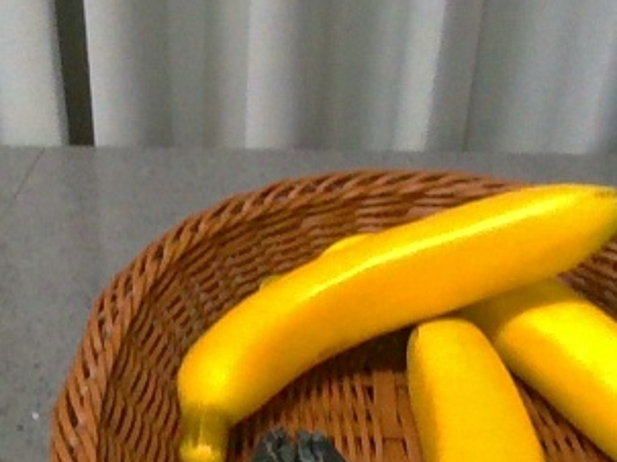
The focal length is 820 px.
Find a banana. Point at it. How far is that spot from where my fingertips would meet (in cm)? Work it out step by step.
Where the fingertips would meet: pixel (261, 450), depth: about 10.0 cm
Banana: pixel (421, 268), depth: about 32.9 cm
Forward = object depth - fingertip depth = 32.9 - 10.0 = 22.9 cm
Right of the fingertips: about 8.3 cm
Down from the fingertips: about -2.2 cm
Straight-line distance = sqrt(forward^2 + right^2 + down^2) = sqrt(22.9^2 + 8.3^2 + (-2.2)^2) = 24.5 cm
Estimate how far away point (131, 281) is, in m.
0.327
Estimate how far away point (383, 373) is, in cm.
36.3
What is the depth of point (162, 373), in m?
0.323
